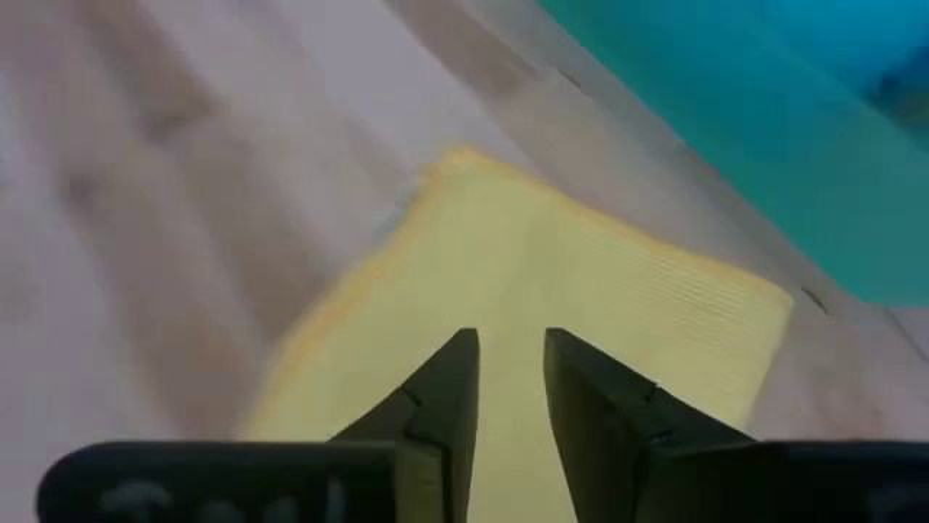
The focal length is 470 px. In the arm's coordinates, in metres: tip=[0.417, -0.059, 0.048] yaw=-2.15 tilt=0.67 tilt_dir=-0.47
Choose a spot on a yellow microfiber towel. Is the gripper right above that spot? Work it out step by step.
Yellow microfiber towel: at (508, 262)
Going straight down, the gripper lands at: (511, 369)
Error right in the picture ≈ 0.000 m
Error up in the picture ≈ 0.042 m
Picture right, in the arm's axes = (cos(yaw), sin(yaw)) = (cos(-2.15), sin(-2.15)) = (-0.547, -0.837)
Picture up, in the arm's axes = (-sin(yaw), cos(yaw)) = (0.837, -0.547)
Move = error right × picture right + error up × picture up = 0.000 × (-0.547, -0.837) + 0.042 × (0.837, -0.547) = (0.035, -0.023) m
New position = tip + move = (0.417, -0.059) + (0.035, -0.023) = (0.452, -0.082) m
Distance to move = √(0.035² + (-0.023)²) = 0.042 m
Lined up (within 0.02 m)? 0.042 ≥ 0.02, so no
